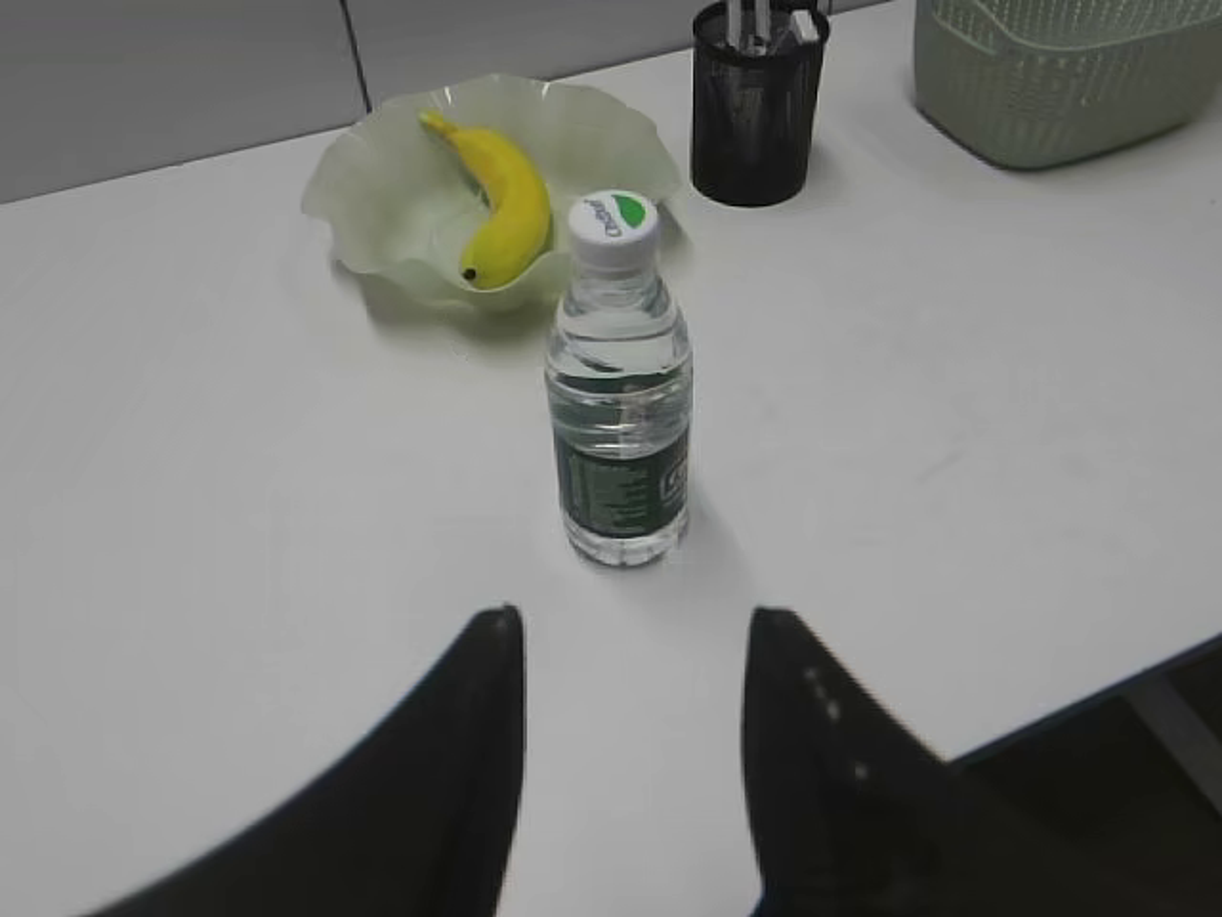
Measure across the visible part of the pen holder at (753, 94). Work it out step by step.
Actual span ≈ 7.3 cm
Edge pixels: (694, 101), (814, 103)
Span in pixels = √((814 − 694)² + (103 − 101)²) = 120 px
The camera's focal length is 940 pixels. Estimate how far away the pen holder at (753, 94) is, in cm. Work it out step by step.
Distance from the camera = focal length × actual span ÷ span in pixels = 940 × 7.3 ÷ 120 = 57.2 cm
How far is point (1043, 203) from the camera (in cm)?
59.9
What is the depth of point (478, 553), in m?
0.430
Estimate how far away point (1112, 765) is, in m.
1.062
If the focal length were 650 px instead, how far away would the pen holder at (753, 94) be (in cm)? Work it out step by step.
Distance from the camera = focal length × actual span ÷ span in pixels = 650 × 7.3 ÷ 120 = 39.5 cm
